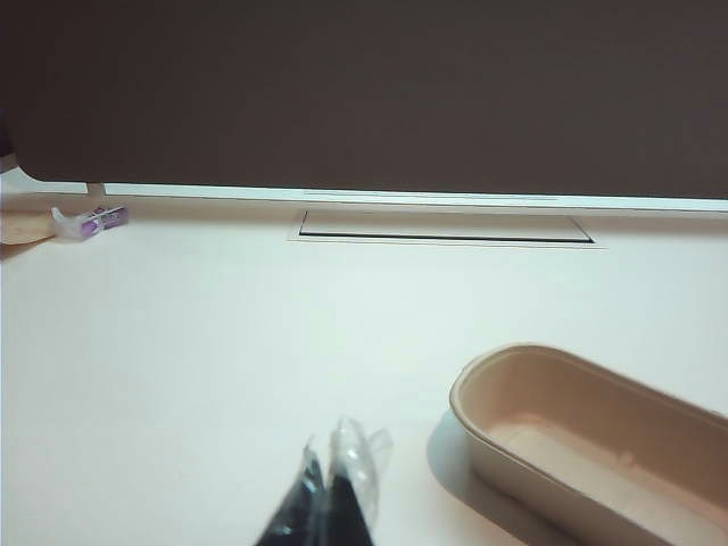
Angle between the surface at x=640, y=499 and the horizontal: 2 degrees
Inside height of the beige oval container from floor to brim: 4.9 cm
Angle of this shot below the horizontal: 26 degrees
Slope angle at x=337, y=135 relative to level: 86 degrees
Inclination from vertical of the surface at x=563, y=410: 25 degrees
